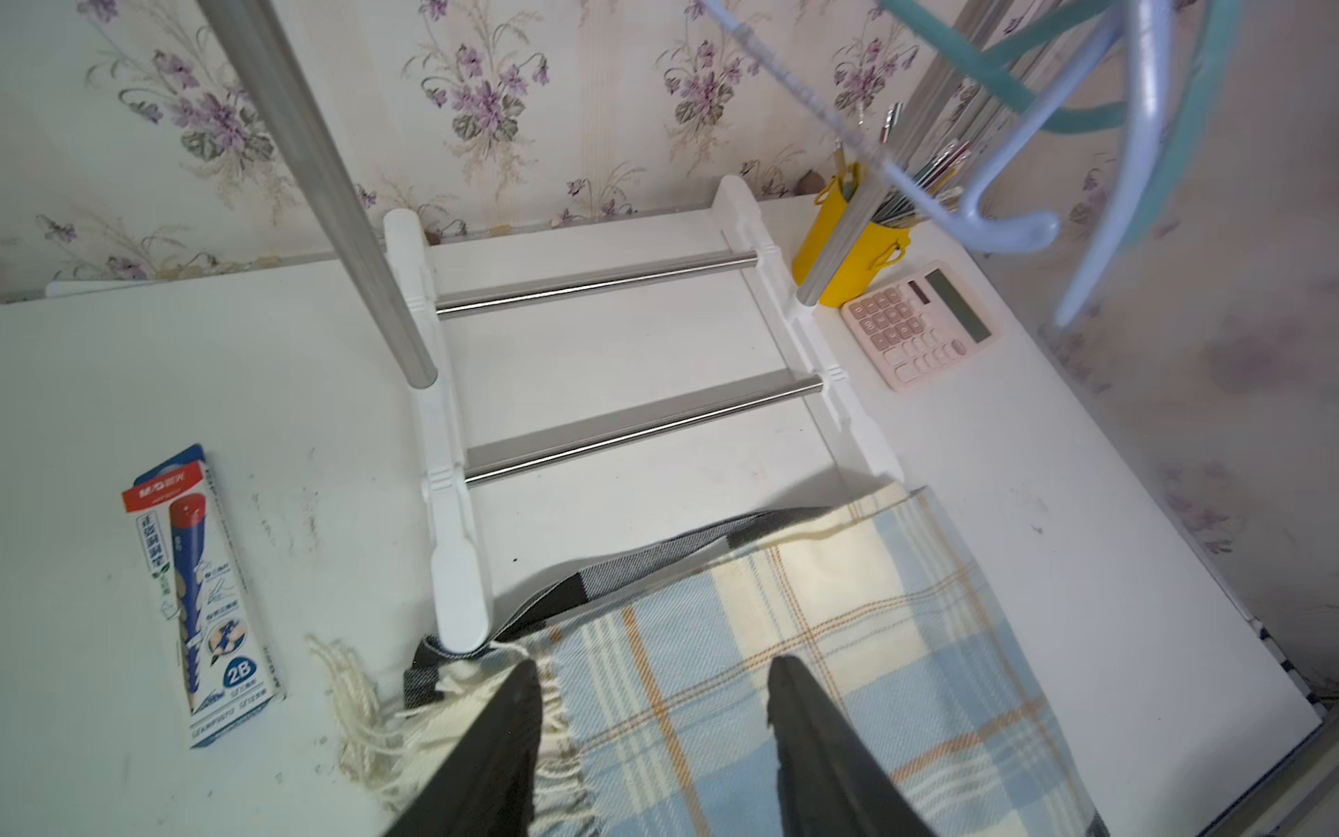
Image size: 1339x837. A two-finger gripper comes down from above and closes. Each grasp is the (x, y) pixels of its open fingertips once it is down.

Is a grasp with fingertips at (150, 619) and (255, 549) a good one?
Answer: Yes

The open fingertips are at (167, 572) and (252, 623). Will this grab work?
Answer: No

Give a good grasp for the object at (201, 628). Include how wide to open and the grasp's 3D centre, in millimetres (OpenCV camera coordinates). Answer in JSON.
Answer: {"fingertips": [[146, 614], [259, 556]], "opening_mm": 68, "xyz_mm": [-323, 114, 331]}

